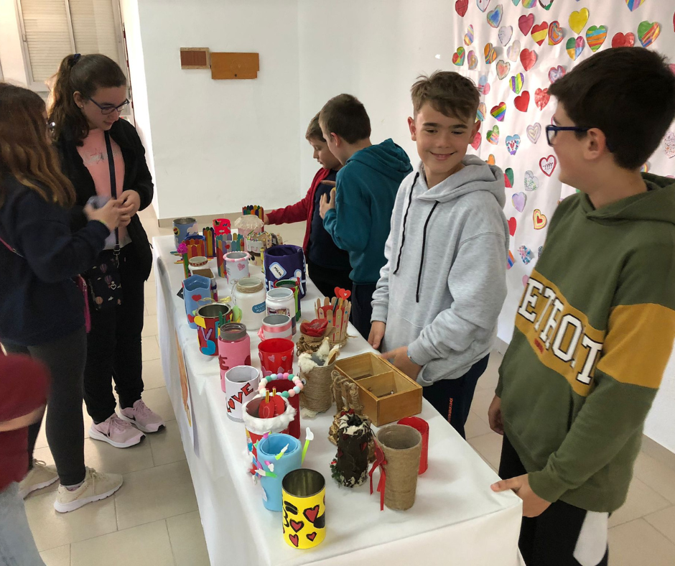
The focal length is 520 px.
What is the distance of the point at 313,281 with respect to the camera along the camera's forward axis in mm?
2334

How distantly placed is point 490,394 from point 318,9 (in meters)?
4.06

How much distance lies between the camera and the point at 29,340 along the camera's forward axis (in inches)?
59.1

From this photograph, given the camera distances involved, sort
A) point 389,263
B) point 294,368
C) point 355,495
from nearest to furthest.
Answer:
point 355,495 → point 294,368 → point 389,263

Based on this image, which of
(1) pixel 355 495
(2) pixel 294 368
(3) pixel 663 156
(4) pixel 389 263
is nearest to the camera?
(1) pixel 355 495

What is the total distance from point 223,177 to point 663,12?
4464mm

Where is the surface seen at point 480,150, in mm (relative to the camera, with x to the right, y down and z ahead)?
(846, -787, 3088)

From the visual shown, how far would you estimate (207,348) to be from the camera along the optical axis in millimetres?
1434

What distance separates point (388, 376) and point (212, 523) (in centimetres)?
66

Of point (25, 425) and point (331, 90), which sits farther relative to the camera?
point (331, 90)

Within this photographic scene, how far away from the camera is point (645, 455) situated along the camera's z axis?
2260mm

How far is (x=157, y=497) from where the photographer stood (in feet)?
6.42

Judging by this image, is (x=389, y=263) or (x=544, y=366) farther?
(x=389, y=263)

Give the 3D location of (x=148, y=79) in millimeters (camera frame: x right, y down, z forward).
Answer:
(-1845, -1985, 5070)

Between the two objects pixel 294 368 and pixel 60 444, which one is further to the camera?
pixel 60 444

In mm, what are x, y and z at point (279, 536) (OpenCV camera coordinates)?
(-96, 421, 865)

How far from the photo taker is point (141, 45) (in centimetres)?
498

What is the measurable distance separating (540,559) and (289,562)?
2.12 ft

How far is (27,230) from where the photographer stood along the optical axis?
136 cm

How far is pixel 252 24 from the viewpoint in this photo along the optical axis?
17.4 ft

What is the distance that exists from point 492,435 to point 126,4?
20.1 ft

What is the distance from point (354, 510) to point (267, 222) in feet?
5.16

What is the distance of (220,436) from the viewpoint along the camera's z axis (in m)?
1.15
